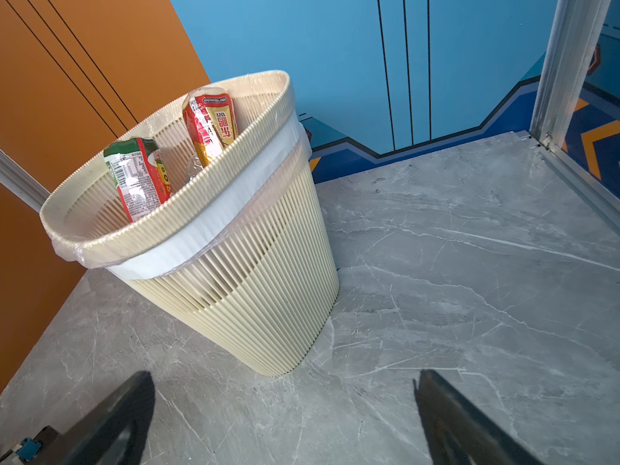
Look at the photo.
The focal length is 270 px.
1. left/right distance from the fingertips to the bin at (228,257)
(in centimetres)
4.4 centimetres to the left
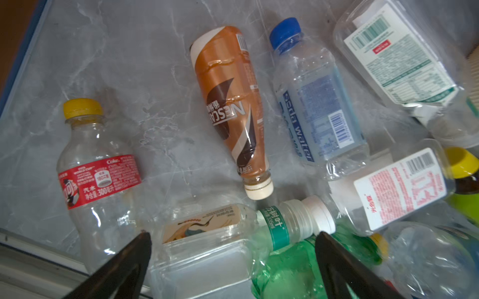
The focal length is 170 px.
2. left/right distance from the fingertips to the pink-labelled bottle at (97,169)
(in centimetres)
11.7 centimetres to the left
